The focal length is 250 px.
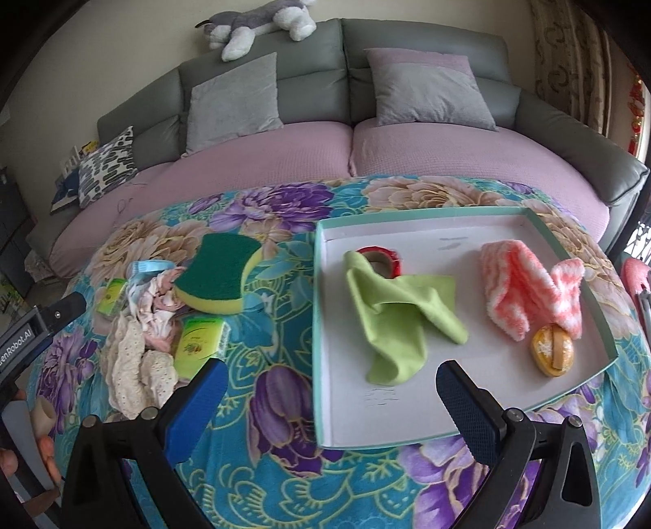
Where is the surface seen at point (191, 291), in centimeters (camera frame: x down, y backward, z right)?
(0.4, -21.7, -13.5)

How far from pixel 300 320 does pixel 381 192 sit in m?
0.24

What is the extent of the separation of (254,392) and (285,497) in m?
0.09

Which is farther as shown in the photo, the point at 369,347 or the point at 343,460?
the point at 369,347

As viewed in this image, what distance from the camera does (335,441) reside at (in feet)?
0.52

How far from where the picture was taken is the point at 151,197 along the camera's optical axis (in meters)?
0.54

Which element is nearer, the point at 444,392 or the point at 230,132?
the point at 444,392

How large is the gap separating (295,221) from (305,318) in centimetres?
15.7

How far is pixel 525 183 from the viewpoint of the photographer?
37.3 cm

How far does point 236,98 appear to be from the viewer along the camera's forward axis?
0.66 m

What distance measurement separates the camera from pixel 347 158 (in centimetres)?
55.1

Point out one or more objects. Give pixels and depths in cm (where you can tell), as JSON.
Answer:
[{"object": "red tape roll", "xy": [385, 256], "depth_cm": 24.7}, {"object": "pink striped towel", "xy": [525, 289], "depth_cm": 18.5}, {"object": "tray", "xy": [448, 423]}, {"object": "green cloth", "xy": [395, 322], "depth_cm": 20.6}, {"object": "sponge", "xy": [216, 277], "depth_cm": 23.2}]

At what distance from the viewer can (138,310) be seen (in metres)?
0.22

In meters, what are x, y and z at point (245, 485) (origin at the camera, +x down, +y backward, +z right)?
(0.153, -0.141, -0.065)

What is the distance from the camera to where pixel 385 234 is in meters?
0.29

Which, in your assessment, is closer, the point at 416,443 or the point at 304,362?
the point at 416,443

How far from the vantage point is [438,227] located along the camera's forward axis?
11.00 inches

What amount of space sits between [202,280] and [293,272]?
9.9 cm
